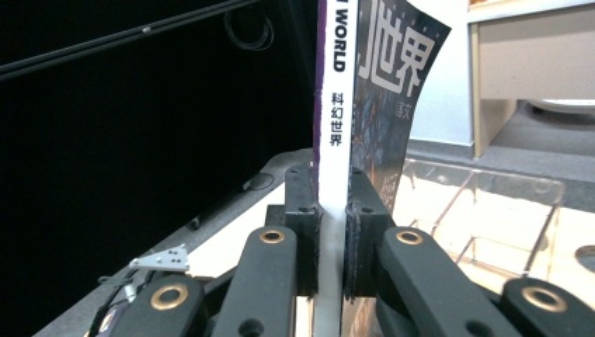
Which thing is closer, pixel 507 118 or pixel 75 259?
pixel 75 259

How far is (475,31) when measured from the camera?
128.1 cm

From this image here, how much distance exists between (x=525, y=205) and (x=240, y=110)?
154.2 centimetres

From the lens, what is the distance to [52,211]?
3.767 ft

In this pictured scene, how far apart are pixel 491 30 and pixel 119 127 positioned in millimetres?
1596

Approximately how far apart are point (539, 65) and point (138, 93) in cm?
164.6

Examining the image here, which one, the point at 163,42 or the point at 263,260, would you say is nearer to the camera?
the point at 263,260

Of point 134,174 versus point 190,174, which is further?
point 190,174

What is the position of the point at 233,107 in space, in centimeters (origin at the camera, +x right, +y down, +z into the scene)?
(-34.8, -33.4, 168.1)

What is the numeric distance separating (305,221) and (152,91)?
1443 mm

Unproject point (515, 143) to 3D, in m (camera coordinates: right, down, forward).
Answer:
(1.127, -0.125, 1.560)

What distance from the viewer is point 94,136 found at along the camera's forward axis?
1199 millimetres

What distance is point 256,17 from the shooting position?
1580 mm

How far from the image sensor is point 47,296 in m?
1.199

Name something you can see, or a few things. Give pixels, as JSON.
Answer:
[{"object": "clear rack", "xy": [484, 211]}]

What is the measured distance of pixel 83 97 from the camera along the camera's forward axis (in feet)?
3.726

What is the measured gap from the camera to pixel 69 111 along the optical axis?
1.114m

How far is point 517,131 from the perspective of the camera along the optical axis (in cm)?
165.2
